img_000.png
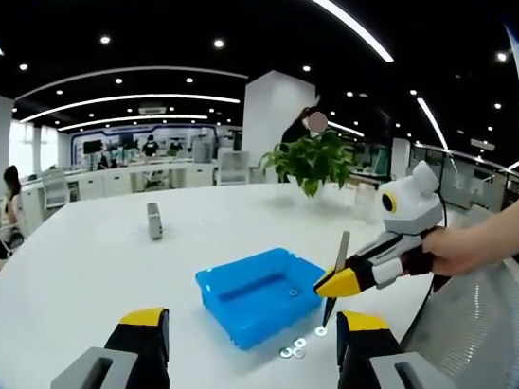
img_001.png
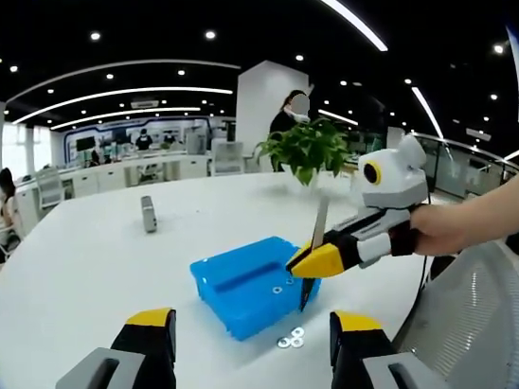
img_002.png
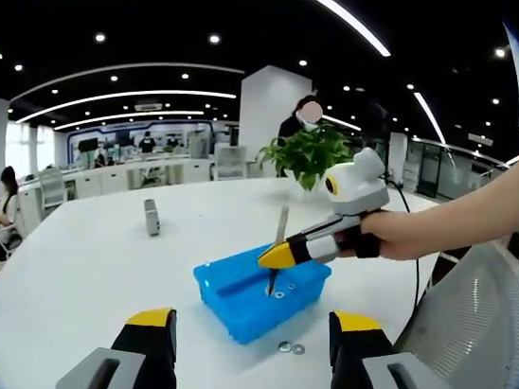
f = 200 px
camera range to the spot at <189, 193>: 878 mm
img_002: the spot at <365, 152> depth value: 207 mm
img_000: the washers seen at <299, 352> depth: 178 mm
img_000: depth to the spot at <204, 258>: 390 mm
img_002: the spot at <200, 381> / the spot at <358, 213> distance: 252 mm
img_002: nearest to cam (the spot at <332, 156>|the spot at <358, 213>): the spot at <358, 213>
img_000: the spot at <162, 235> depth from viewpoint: 478 mm
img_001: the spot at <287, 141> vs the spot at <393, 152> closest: the spot at <393, 152>
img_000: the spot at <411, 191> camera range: 175 mm
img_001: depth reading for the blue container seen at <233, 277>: 290 mm
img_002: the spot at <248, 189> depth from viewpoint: 987 mm
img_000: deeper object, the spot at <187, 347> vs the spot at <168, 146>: the spot at <168, 146>
